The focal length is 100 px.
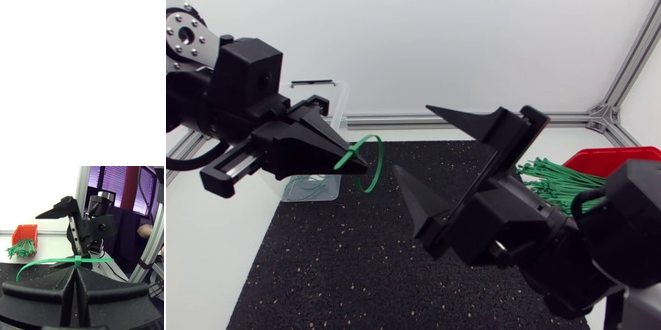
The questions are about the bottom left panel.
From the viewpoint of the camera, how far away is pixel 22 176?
52.3 centimetres

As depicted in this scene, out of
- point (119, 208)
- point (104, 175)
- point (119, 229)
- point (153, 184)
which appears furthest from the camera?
point (153, 184)

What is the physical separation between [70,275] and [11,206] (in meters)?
0.84

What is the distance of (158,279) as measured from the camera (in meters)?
0.48

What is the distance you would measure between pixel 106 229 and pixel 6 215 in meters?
0.81

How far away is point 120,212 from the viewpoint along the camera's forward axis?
2.958ft

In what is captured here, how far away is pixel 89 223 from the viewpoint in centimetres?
20.2

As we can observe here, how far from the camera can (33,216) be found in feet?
2.37

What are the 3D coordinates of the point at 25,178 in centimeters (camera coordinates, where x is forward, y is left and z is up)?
(54.2, 40.4, 49.7)

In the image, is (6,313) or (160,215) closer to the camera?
(6,313)

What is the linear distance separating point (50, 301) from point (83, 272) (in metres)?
0.04

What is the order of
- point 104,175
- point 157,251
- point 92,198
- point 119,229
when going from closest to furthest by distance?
point 157,251 → point 92,198 → point 119,229 → point 104,175

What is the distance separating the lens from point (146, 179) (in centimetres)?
231.3

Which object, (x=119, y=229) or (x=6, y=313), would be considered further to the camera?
(x=119, y=229)

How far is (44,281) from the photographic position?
0.05 metres

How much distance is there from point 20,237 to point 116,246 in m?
0.97

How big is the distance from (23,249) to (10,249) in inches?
2.81

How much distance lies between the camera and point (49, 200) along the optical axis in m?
0.70

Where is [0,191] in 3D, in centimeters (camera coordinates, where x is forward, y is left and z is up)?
(51.1, 62.3, 42.4)

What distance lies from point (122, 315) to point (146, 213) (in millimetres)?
3968

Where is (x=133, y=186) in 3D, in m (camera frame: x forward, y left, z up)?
(1.821, -1.192, 1.346)

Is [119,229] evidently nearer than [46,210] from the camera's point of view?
No

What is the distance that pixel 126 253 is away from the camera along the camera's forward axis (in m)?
1.09
